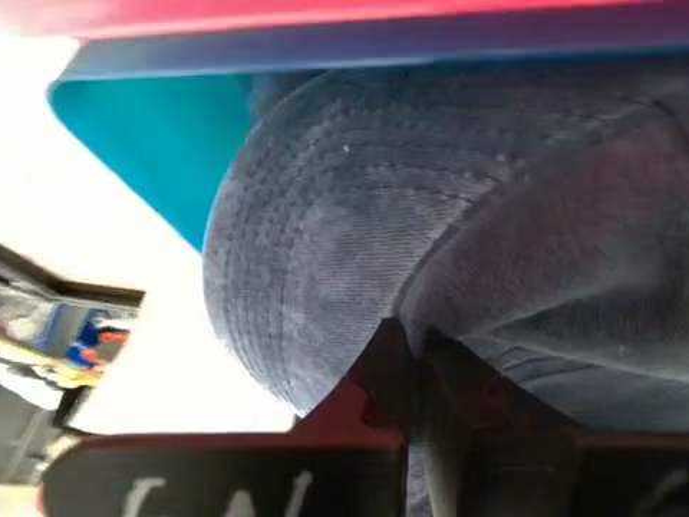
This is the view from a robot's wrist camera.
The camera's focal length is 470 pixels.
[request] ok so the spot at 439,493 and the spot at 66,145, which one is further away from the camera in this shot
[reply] spot at 66,145
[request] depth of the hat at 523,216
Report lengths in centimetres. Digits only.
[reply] 9.3
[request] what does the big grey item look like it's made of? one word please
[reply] fabric
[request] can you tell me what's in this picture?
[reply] a close-up of a grey cap with a stitched brim at the gripper's jaws, with a teal and pink thing behind it and a blurry cluttered area off to the left.
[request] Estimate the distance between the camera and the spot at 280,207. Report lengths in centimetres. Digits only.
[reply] 11.9
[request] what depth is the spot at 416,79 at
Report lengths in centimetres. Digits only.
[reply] 10.6
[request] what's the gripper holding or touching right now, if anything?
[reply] a grey cap
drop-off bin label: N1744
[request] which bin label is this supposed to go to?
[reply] bin N1744
